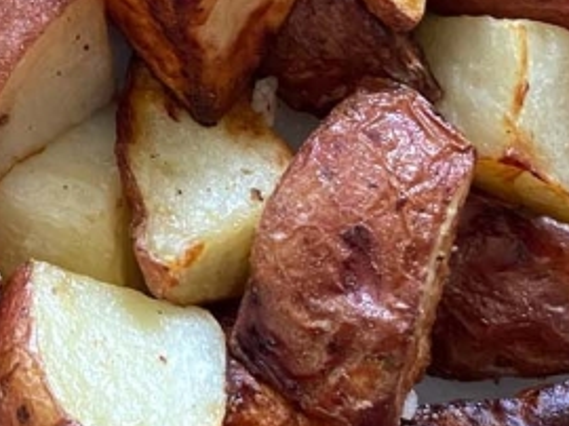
The camera sees the potato piece with red skin edge near (357,262) at a depth of 346 millimetres.
Based on the photo, the length of the potato piece with red skin edge near (357,262) is estimated at 43 millimetres.
A grasp on the potato piece with red skin edge near (357,262) requires a jaw opening of about 25 millimetres.
